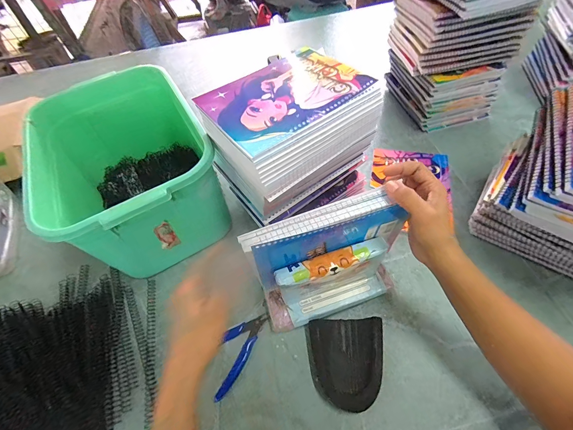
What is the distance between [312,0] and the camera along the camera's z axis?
5.571 feet

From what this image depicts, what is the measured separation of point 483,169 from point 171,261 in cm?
60.8

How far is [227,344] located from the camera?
0.419 meters

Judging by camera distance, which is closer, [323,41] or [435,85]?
[435,85]

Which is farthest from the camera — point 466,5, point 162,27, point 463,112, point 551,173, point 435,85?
point 162,27

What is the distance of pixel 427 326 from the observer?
40.6 cm

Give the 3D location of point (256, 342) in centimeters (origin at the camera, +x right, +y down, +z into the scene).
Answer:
(-4.4, 18.7, 41.8)

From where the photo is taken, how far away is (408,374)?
0.381 metres

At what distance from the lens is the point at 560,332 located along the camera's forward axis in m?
0.389

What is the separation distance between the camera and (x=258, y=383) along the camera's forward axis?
392mm

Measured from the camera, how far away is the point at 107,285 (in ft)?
1.627

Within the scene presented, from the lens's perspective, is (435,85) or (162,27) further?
(162,27)

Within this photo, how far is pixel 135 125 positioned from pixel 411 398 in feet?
2.281

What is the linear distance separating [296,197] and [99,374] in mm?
374

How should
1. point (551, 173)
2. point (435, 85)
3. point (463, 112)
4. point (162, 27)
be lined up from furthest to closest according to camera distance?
point (162, 27) → point (463, 112) → point (435, 85) → point (551, 173)

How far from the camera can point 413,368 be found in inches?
15.11

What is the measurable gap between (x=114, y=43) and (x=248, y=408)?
109.70 inches

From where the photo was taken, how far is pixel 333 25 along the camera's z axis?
3.267 ft

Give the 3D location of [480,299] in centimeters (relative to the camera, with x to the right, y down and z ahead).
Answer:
(20.7, 9.0, 29.6)

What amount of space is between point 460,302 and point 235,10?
241.9 cm

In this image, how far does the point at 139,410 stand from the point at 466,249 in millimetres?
546

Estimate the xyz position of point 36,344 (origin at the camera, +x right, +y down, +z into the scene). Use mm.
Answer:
(-353, 183, 413)

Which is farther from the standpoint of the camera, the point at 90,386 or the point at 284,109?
the point at 90,386
